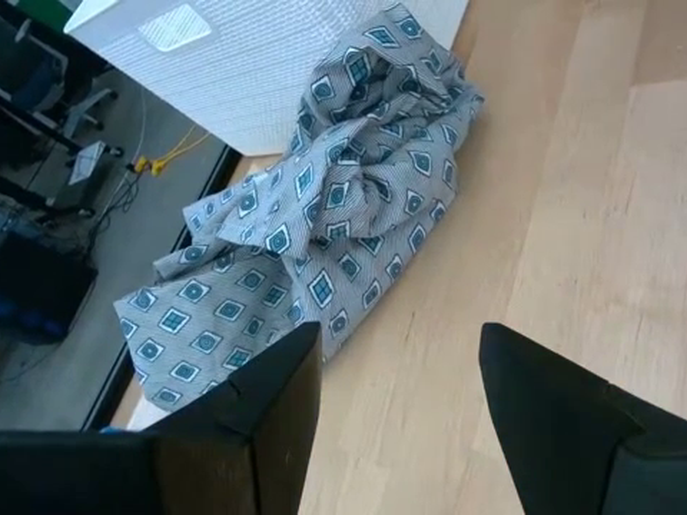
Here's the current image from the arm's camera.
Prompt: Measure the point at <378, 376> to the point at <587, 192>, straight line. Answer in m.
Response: 0.191 meters

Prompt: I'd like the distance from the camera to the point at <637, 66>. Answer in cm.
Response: 33.2 centimeters

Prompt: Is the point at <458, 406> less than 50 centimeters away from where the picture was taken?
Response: yes

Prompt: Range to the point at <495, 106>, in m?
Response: 0.392 meters

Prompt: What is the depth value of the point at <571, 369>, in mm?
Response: 80 millimeters

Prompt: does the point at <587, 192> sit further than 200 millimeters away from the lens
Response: yes

